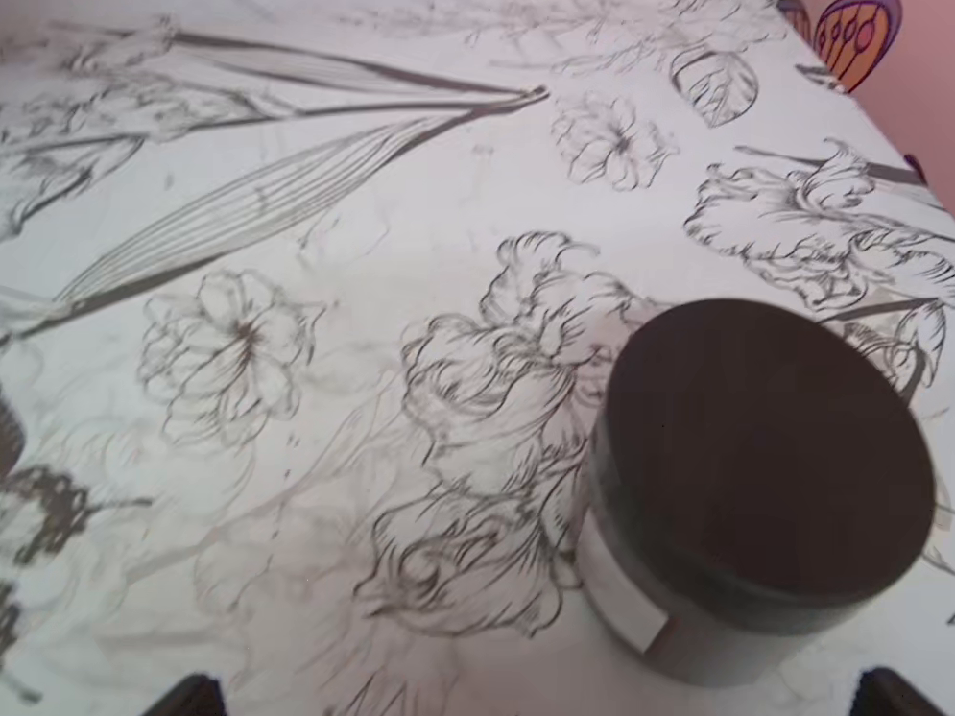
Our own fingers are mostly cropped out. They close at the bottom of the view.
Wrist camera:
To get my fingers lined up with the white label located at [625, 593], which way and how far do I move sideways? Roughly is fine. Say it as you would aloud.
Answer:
right: two centimetres
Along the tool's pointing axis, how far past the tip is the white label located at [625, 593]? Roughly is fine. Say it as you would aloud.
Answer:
four centimetres
